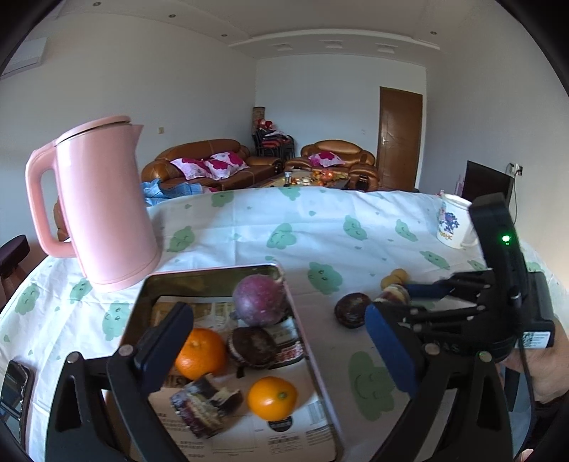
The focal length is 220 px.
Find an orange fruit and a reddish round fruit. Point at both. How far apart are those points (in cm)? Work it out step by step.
Orange fruit: pixel (271, 398), depth ≈ 10.9 cm
Reddish round fruit: pixel (258, 295), depth ≈ 18.6 cm
Gap in the image plane ≈ 5.2 cm
Depth gap = 18.6 − 10.9 = 7.7 cm
Total distance = √(gap in the image plane² + depth gap²) = √(5.2² + 7.7²) = 9.3 cm
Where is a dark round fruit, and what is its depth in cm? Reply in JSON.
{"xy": [350, 308], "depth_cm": 20.4}
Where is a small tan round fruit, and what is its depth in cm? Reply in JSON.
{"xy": [400, 272], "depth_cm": 25.6}
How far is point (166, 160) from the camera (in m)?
2.212
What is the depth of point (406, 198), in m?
0.445
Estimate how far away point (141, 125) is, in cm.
23.7
